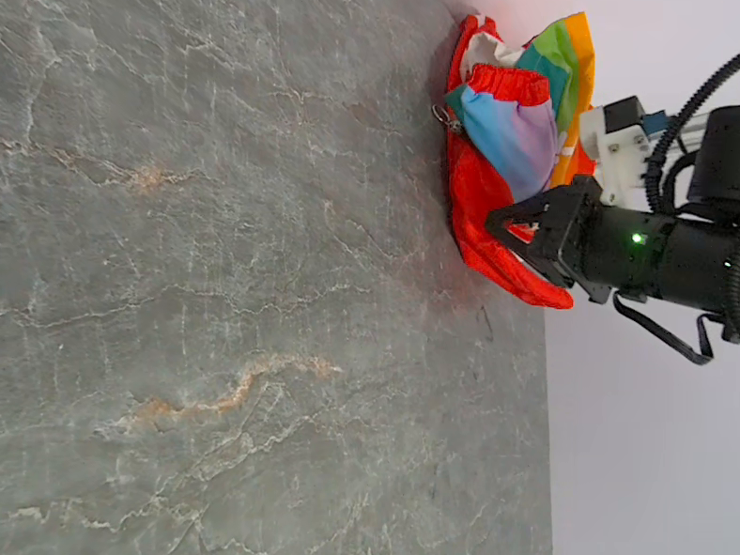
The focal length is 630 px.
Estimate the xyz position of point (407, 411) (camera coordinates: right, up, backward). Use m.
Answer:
(0.025, -0.095, -0.496)

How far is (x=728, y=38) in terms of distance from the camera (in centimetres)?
78.4

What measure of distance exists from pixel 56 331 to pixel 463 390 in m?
0.428

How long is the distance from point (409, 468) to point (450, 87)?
0.347 meters

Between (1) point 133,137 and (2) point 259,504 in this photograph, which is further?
(2) point 259,504

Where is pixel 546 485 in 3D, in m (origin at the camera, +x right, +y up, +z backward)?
(0.205, -0.234, -0.810)

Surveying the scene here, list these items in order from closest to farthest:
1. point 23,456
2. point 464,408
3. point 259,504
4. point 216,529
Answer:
point 23,456, point 216,529, point 259,504, point 464,408

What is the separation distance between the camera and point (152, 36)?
0.970 feet

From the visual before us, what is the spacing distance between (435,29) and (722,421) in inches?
21.47

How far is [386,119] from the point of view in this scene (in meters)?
0.518

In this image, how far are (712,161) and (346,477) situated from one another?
0.308m

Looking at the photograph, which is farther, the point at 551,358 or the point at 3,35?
the point at 551,358

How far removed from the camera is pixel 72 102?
25.0cm

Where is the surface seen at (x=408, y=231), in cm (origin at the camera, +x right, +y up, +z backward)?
(2.8, 3.6, -53.1)

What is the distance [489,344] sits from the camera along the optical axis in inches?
26.94

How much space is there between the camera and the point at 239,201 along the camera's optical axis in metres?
0.342

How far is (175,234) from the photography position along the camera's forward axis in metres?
0.296

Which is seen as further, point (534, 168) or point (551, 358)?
point (551, 358)

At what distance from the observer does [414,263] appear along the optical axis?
538 millimetres

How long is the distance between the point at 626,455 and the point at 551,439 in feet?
0.284

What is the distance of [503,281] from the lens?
67.0cm

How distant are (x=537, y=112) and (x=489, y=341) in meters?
0.224

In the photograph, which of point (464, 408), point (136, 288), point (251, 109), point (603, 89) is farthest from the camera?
point (603, 89)
